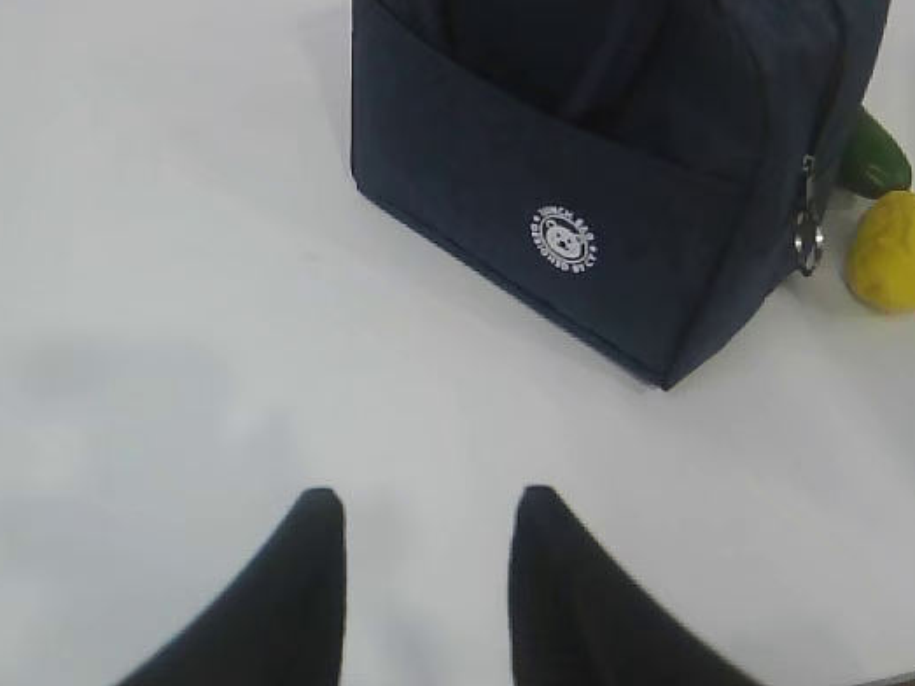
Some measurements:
Which object has the smaller footprint in reality, the lemon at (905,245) or the round white logo?
=> round white logo
The bag at (609,114) remains still. In the picture, must the lemon travel down or up to get to it?
=> up
Which way along the image's horizontal axis does the bag at (609,114) need to go to meet the lemon? Reply with left or right.
=> right
